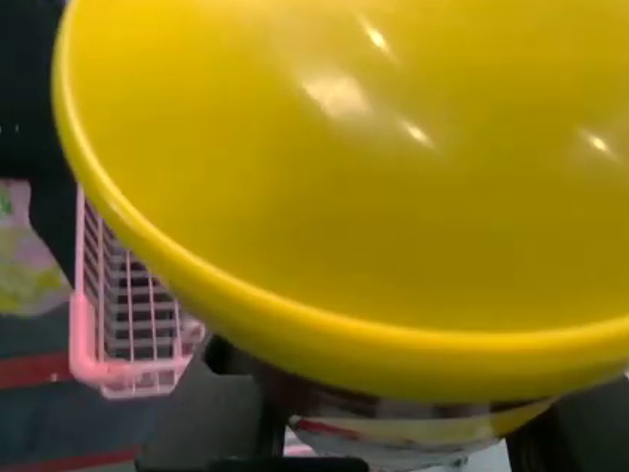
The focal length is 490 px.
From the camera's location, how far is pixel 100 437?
0.945 m

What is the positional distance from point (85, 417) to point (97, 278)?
62.1 cm

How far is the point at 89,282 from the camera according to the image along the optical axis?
454 mm

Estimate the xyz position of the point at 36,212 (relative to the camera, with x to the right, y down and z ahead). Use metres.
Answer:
(-0.295, -0.024, 0.533)

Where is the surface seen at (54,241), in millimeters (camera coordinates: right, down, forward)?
(-291, 6, 561)

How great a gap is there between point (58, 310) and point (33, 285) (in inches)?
2.47

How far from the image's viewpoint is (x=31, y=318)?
0.641 metres

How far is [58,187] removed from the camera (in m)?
0.542

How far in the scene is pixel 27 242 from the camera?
541 mm

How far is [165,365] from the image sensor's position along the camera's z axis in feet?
1.383

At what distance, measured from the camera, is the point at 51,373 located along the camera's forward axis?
2.100 feet

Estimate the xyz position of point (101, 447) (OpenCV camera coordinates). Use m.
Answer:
(-0.406, 0.405, 0.939)

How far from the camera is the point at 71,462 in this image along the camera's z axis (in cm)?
93.3

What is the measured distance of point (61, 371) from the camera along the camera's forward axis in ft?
2.105
